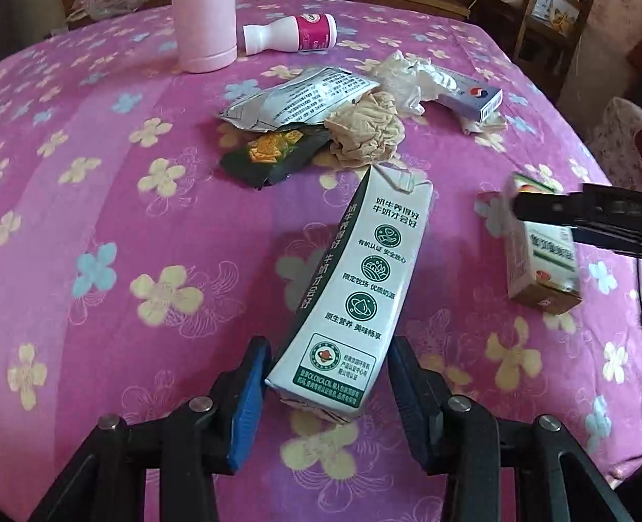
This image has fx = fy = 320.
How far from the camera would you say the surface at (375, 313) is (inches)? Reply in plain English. From where the picture was taken, the surface at (375, 313) is about 4.4 inches away.
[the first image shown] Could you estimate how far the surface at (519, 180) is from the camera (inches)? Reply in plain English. The distance between the lens and the surface at (519, 180) is 7.9 inches.
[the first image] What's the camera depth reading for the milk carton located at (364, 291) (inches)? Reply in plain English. The camera is separated from the milk carton located at (364, 291) by 4.5 inches.
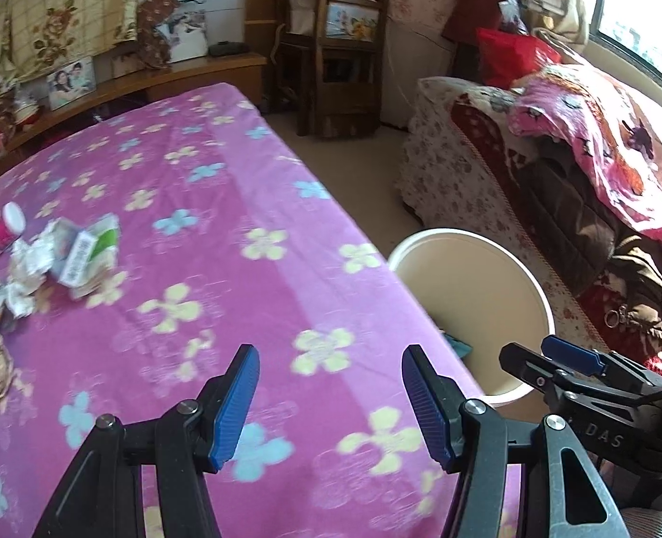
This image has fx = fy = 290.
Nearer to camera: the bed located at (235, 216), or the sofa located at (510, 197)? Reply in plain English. Looking at the bed located at (235, 216) and the sofa located at (510, 197), what sits nearer the lens is the bed.
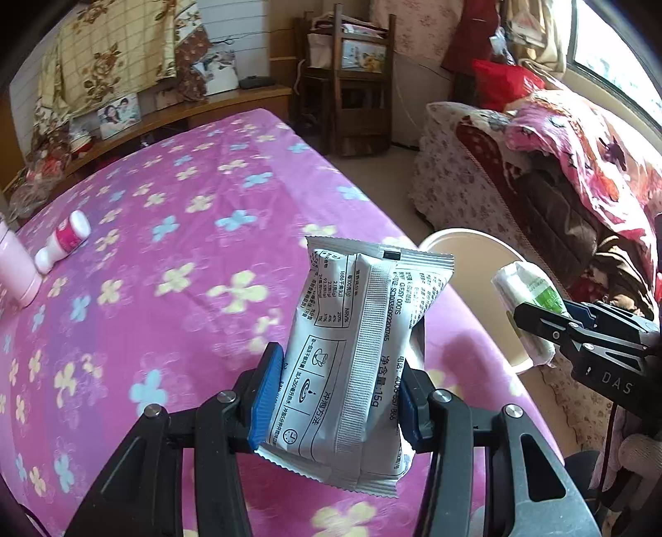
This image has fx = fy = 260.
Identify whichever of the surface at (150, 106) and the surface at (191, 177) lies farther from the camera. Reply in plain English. Of the surface at (150, 106) and the surface at (191, 177), the one with the larger depth is the surface at (150, 106).
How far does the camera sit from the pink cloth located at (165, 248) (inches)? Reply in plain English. As far as I can tell, the pink cloth located at (165, 248) is 9.1 inches from the camera.
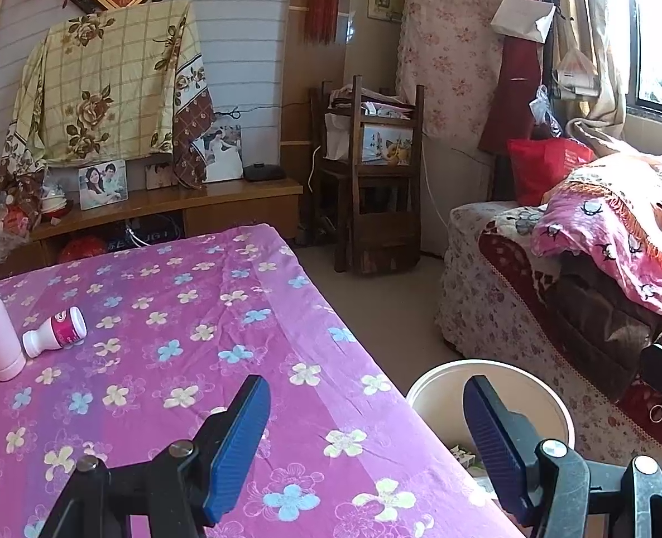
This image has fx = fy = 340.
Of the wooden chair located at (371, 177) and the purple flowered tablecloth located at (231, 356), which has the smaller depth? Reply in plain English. Between the wooden chair located at (371, 177) and the purple flowered tablecloth located at (231, 356), the one more in the foreground is the purple flowered tablecloth.
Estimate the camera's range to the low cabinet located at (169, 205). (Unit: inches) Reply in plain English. The low cabinet located at (169, 205) has a depth from the camera of 53.4 inches.
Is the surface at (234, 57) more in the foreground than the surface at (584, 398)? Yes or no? No
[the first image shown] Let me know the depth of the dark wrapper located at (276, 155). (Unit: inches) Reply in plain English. From where the picture was taken, the dark wrapper located at (276, 155) is about 7.9 inches away.
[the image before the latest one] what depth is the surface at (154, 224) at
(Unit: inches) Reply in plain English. The camera depth at the surface at (154, 224) is 10.1 inches.
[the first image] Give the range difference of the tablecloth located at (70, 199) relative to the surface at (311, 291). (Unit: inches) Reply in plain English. Depth-wise, the tablecloth located at (70, 199) exceeds the surface at (311, 291) by 2.6 inches.
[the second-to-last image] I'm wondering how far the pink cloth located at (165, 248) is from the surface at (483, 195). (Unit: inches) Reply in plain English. Straight-line distance, the surface at (483, 195) to the pink cloth located at (165, 248): 29.8 inches.
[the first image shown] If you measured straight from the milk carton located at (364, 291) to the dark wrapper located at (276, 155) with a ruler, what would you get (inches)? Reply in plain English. Measured point to point, the milk carton located at (364, 291) and the dark wrapper located at (276, 155) are 4.9 inches apart.
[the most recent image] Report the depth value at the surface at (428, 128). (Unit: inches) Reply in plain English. The z-distance from the camera to the surface at (428, 128) is 62.5 inches.
